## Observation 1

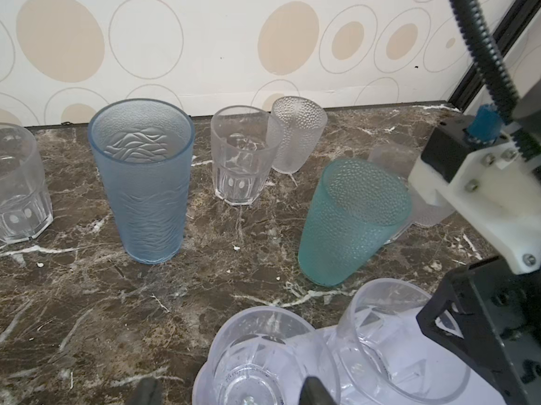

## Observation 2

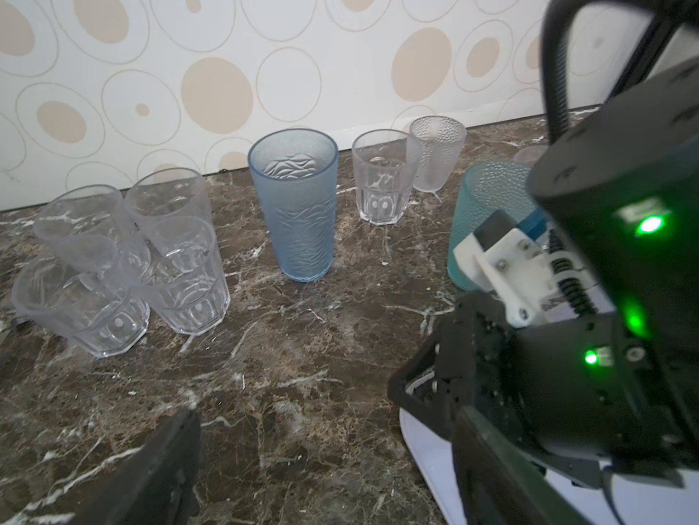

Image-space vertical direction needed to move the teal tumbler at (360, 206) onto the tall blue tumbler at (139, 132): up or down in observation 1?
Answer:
up
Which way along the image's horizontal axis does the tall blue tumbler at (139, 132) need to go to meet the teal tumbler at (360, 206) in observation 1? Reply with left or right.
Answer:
right
